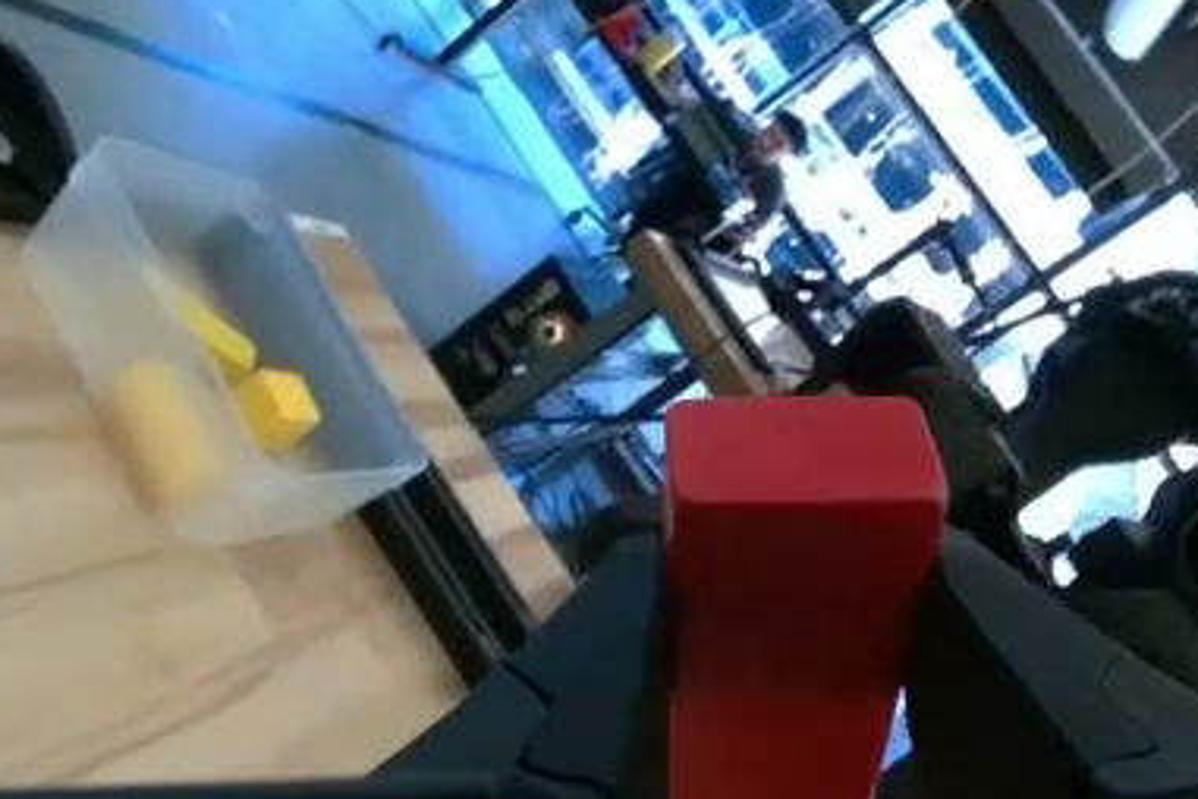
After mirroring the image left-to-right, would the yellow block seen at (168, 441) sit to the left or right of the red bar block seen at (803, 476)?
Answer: Right
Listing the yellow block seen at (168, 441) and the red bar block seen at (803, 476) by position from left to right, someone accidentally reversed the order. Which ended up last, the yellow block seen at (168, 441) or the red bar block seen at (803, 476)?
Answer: The yellow block
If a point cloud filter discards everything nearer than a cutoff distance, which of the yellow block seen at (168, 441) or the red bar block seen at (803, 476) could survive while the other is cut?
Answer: The yellow block
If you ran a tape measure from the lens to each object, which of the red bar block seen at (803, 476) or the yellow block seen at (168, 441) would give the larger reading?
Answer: The yellow block
